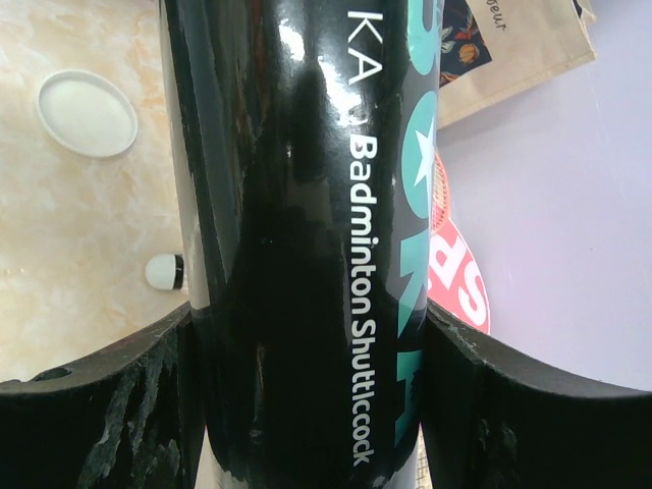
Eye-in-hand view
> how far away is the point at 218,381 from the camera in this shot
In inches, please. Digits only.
3.8
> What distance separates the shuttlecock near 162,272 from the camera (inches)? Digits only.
11.1
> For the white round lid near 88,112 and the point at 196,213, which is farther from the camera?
white round lid near 88,112
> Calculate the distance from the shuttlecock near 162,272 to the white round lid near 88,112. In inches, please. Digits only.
5.2
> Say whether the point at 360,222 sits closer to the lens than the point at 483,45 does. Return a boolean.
True
